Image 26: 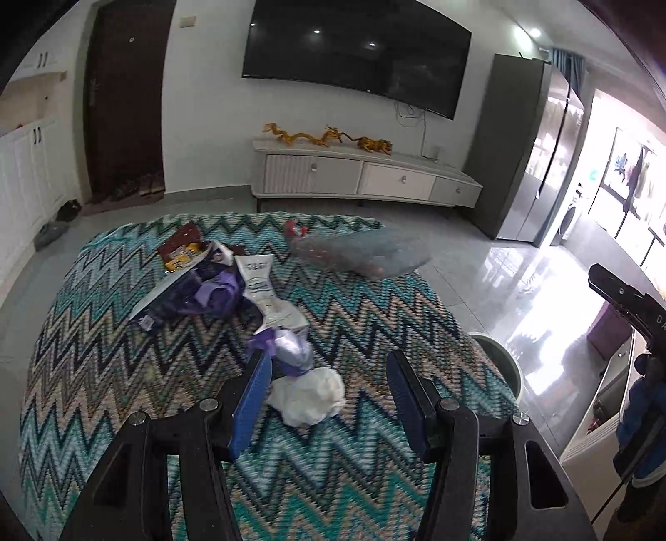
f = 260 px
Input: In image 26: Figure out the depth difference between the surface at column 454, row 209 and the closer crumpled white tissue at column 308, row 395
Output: 190.7 cm
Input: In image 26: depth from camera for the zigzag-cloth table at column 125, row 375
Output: 19.1 cm
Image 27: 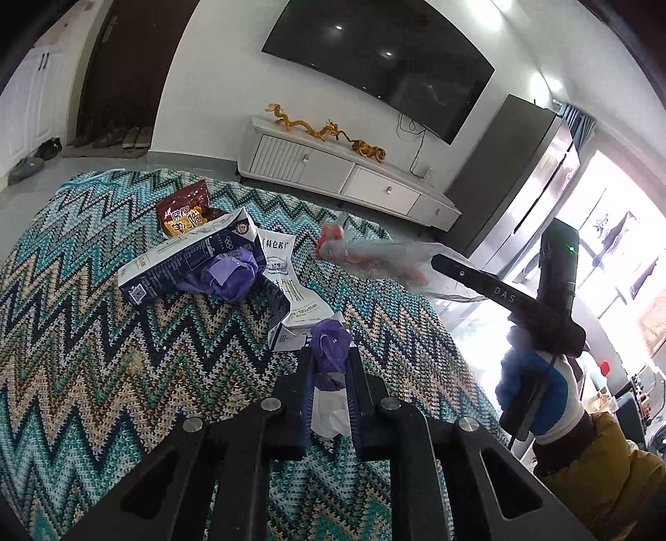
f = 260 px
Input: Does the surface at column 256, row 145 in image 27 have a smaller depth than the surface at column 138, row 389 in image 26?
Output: No
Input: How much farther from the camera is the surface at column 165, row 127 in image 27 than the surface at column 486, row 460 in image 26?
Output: 87.9 cm
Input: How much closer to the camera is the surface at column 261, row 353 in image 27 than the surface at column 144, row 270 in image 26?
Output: 9.4 cm
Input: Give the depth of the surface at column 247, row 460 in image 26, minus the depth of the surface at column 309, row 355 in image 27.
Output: 5.4 cm
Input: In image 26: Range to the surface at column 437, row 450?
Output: 6.1 cm
